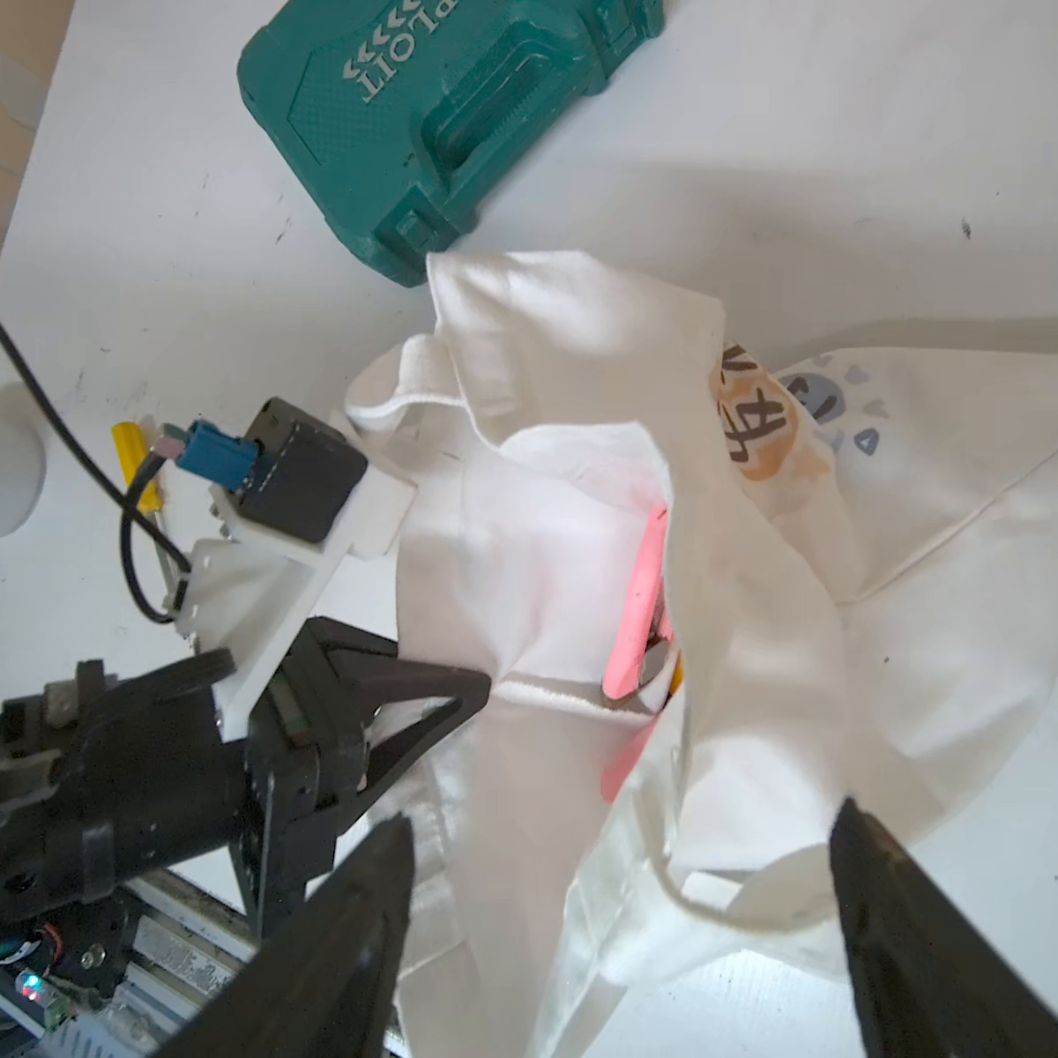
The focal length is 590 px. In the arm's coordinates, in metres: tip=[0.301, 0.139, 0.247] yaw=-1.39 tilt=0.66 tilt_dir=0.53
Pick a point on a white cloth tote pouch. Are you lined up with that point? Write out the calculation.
White cloth tote pouch: pixel (943, 550)
Spot straight below the gripper: (728, 689)
Gap right in the image ≈ 0.097 m
Gap up in the image ≈ 0.063 m
Image right, in the arm's axes = (cos(yaw), sin(yaw)) = (cos(-1.39), sin(-1.39)) = (0.180, -0.984)
Image up, in the arm's axes = (-sin(yaw), cos(yaw)) = (0.984, 0.180)
Move = gap right × image right + gap up × image up = 0.097 × (0.180, -0.984) + 0.063 × (0.984, 0.180) = (0.079, -0.084) m
New position = tip + move = (0.301, 0.139) + (0.079, -0.084) = (0.380, 0.055) m
Distance to move = √(0.079² + (-0.084)²) = 0.115 m
Lined up (within 0.02 m)? 0.115 ≥ 0.02, so no
